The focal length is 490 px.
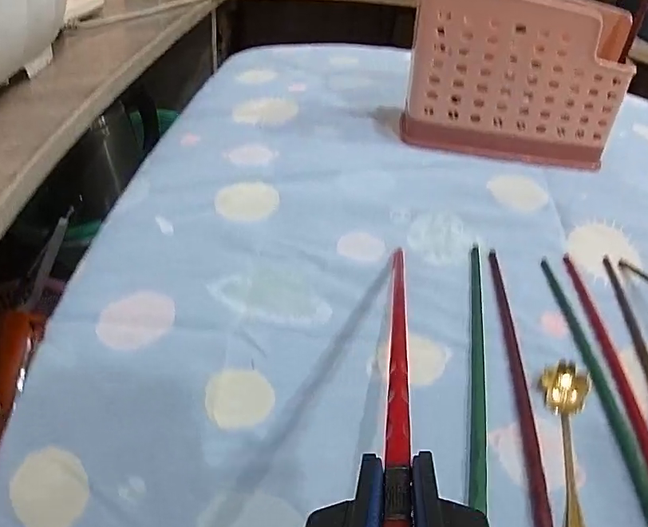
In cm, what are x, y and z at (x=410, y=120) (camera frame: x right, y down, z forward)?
(6.9, -12.1, 39.5)

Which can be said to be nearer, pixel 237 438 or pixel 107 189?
pixel 237 438

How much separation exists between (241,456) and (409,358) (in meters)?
0.099

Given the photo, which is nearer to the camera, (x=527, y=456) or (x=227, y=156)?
(x=527, y=456)

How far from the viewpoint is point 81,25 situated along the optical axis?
0.483m

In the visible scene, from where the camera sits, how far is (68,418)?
0.721 feet

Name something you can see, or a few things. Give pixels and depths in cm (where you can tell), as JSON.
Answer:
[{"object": "maroon chopstick", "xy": [519, 397], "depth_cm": 22.6}, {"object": "pink holder", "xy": [514, 77], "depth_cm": 34.6}, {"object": "green chopstick", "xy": [476, 371], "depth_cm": 23.9}, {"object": "gold spoon", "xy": [570, 451], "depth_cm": 20.5}, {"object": "red chopstick", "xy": [397, 371]}, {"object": "desk", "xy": [315, 156], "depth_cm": 38.5}]

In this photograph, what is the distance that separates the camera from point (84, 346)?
253 millimetres

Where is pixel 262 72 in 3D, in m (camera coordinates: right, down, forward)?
(-0.073, -0.215, 0.522)

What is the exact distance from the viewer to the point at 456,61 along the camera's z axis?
34.9 cm

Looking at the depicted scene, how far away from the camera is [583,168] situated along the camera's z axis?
0.390 metres

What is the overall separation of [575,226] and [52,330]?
362 millimetres

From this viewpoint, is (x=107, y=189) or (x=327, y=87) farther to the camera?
(x=107, y=189)

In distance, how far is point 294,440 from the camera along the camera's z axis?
0.215 meters

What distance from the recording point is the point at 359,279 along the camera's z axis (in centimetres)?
28.8

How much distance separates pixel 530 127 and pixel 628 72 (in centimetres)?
10.0

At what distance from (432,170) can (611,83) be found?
17.1 cm

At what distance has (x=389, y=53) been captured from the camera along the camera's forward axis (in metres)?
0.575
